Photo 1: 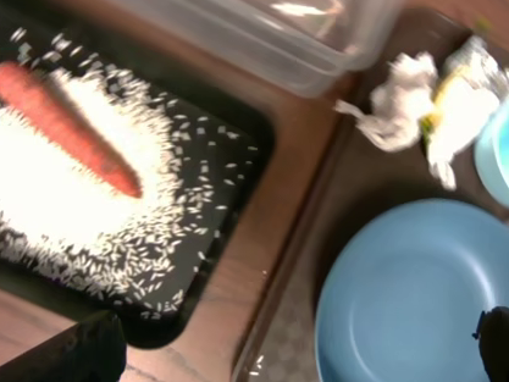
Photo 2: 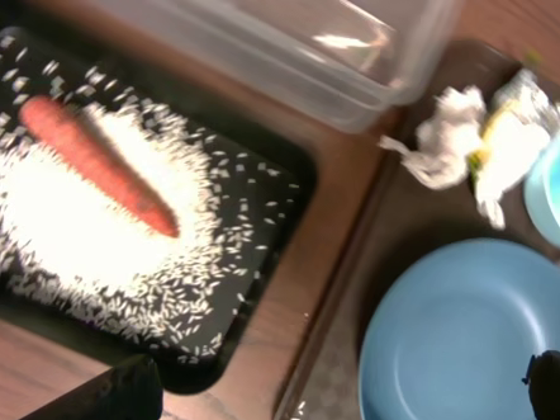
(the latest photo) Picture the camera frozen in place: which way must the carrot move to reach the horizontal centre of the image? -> Right.
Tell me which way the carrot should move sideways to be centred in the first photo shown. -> Right.
